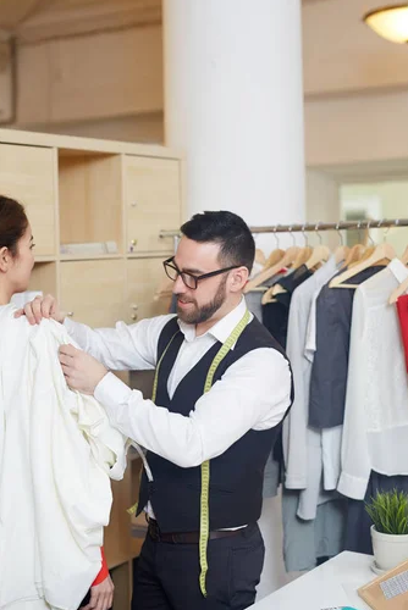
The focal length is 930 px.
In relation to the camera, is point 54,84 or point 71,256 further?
point 54,84

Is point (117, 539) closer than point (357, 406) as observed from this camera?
No

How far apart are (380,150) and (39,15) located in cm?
294

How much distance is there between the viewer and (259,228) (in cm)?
349

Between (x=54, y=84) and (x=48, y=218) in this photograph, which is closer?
(x=48, y=218)

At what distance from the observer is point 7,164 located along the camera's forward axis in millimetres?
3035

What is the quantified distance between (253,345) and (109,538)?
1399 millimetres

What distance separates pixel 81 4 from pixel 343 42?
2.09 metres

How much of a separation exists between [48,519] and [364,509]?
53.2 inches

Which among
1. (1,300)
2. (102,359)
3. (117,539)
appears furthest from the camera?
(117,539)

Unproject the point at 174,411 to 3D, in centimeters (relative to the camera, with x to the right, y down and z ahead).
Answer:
(-8, 29, 252)

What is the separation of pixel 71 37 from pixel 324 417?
512cm

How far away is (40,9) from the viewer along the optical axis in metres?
7.16

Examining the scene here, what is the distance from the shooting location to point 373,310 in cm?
305

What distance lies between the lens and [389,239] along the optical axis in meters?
6.91

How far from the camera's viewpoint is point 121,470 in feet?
7.41

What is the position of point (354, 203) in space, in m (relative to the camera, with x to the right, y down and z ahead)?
(1.16, -0.78, 7.19)

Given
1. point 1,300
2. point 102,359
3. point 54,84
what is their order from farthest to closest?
point 54,84 → point 102,359 → point 1,300

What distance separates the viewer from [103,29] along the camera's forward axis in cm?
715

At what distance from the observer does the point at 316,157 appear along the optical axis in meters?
6.46

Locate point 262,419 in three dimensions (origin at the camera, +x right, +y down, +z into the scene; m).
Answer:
(0.15, 0.30, 2.47)

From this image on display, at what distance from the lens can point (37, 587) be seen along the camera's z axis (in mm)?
2097

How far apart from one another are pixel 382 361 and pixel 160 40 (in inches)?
176
